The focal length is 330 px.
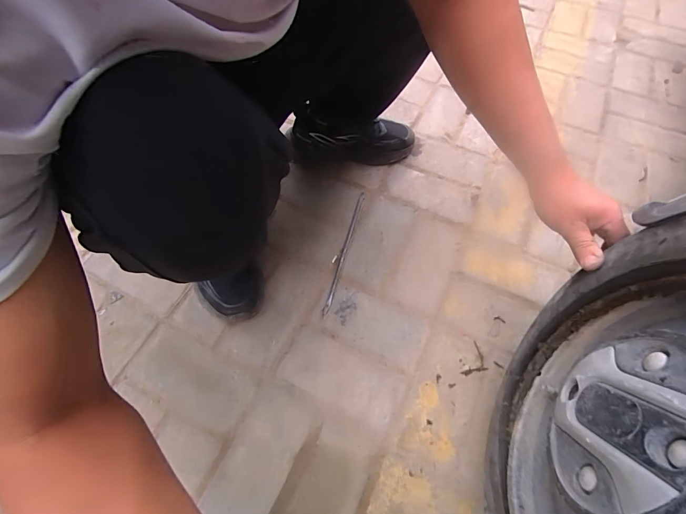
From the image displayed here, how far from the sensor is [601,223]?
1.122ft

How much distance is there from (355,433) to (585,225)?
393 mm

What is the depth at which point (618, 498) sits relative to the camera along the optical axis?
210 mm

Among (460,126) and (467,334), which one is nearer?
(467,334)

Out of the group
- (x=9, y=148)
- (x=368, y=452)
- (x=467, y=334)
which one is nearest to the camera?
(x=9, y=148)

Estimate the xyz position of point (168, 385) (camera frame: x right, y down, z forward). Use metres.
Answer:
(-0.261, 0.192, 0.490)

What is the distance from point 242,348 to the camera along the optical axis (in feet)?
1.703

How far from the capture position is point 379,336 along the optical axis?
1.767ft

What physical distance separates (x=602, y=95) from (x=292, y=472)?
108.9 centimetres

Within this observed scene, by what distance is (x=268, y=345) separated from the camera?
522 mm

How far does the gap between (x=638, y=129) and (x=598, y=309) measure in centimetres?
71.8

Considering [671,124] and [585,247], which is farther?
[671,124]

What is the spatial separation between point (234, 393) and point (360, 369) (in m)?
0.194

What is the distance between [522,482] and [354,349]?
27.2 centimetres

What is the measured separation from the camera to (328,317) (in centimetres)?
54.9

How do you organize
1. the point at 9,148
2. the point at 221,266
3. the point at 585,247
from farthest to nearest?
the point at 585,247, the point at 221,266, the point at 9,148

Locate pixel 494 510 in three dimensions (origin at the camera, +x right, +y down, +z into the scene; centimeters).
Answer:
(15.1, 25.2, 32.6)

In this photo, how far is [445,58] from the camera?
375 millimetres

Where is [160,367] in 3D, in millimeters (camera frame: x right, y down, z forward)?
(-277, 168, 498)

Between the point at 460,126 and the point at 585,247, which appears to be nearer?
the point at 585,247

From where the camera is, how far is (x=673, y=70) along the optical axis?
88.3 cm

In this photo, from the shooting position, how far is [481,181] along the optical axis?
682 millimetres

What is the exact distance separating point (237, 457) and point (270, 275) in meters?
0.276
